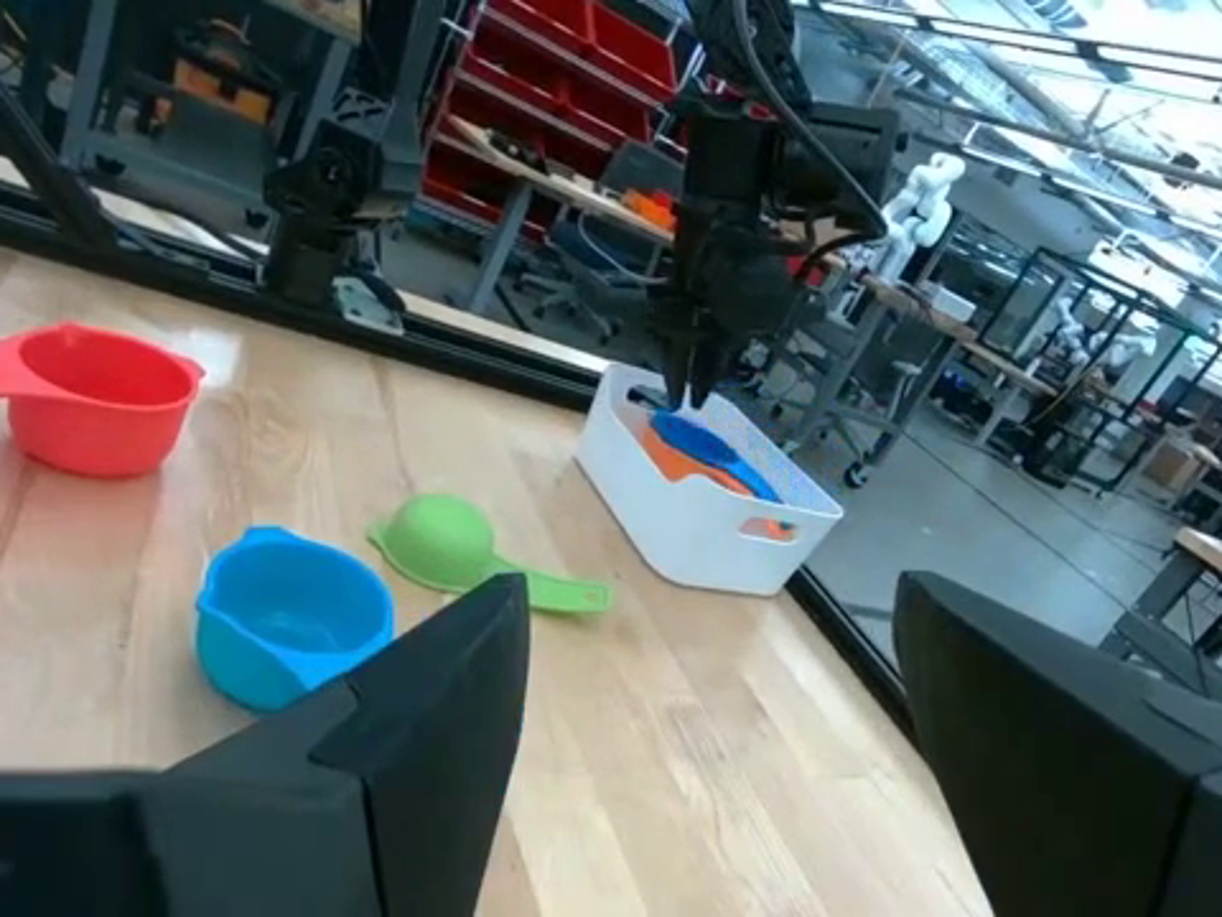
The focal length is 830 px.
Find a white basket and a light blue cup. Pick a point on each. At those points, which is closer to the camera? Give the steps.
White basket: pixel (686, 518), depth: about 53.6 cm
Light blue cup: pixel (296, 602), depth: about 34.7 cm
Depths: 34.7 < 53.6
Closer: light blue cup
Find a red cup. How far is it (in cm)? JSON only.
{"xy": [108, 378], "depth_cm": 40.1}
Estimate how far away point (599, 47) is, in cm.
366.3
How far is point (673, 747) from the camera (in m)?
0.41
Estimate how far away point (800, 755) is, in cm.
45.0
